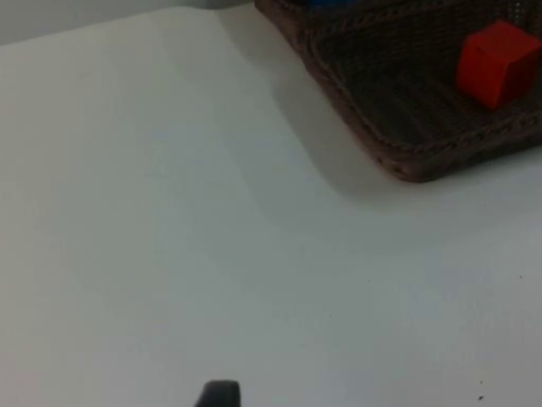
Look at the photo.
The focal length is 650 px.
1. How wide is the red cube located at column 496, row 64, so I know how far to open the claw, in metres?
0.070 m
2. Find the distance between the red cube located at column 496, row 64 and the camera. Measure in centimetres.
55.8 cm
